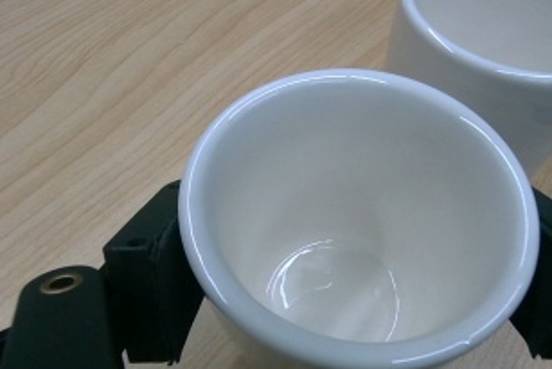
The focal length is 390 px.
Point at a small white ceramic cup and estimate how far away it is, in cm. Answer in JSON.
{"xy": [358, 213], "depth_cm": 11.2}
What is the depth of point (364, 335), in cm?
10.9
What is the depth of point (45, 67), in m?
0.185
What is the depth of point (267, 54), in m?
0.198
